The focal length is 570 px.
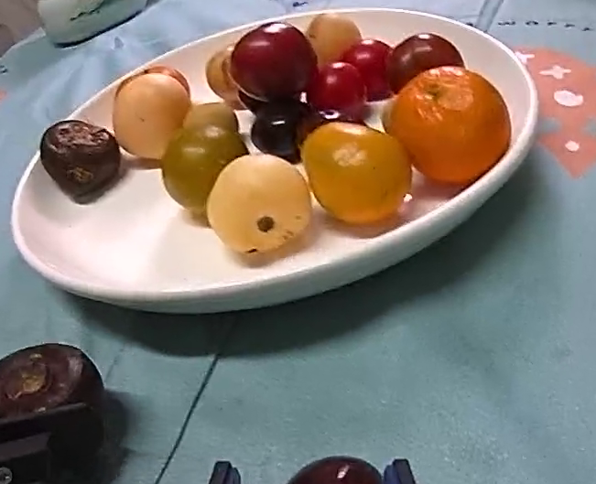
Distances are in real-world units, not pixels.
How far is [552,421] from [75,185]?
9.61 inches

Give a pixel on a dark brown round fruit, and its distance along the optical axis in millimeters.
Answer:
(37, 381), 154 millimeters

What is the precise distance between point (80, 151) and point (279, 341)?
6.24 inches

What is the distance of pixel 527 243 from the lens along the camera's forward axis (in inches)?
8.03

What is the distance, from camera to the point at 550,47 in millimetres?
331

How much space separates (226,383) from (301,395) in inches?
1.08

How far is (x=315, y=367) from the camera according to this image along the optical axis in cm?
18.2

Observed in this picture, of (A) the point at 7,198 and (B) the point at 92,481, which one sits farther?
(A) the point at 7,198

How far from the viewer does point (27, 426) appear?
0.13 meters

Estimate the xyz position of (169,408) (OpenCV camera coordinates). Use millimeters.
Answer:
(-44, 55, 180)

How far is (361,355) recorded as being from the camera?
0.595 ft

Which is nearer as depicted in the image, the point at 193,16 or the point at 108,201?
the point at 108,201

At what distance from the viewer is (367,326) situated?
190 millimetres

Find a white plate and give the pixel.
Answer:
(178,285)

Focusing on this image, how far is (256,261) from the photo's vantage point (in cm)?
21.9

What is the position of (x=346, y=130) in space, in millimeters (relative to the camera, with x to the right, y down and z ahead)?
(18, -43, 210)

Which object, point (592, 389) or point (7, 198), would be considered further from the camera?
point (7, 198)

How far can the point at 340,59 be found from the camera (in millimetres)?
304

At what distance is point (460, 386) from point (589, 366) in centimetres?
4.3
